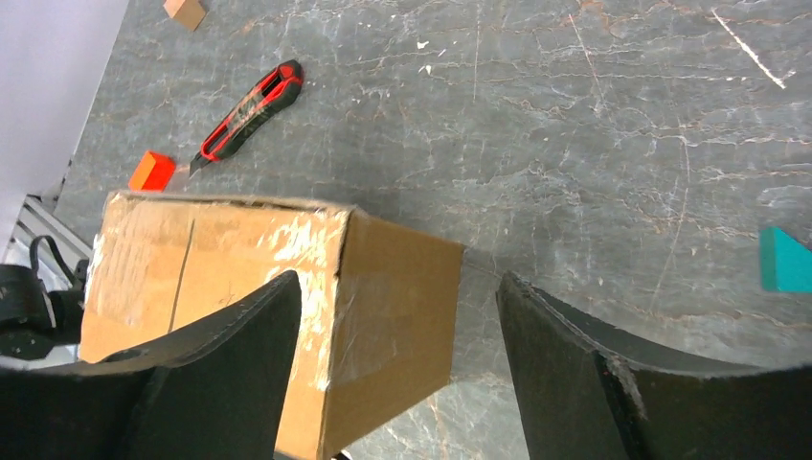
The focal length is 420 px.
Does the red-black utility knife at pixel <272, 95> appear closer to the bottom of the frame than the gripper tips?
No
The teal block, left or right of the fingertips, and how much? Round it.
21 cm right
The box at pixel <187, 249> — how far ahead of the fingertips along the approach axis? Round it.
About 5 cm
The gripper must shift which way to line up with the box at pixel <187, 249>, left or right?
Left
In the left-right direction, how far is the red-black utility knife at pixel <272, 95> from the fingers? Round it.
13 cm left
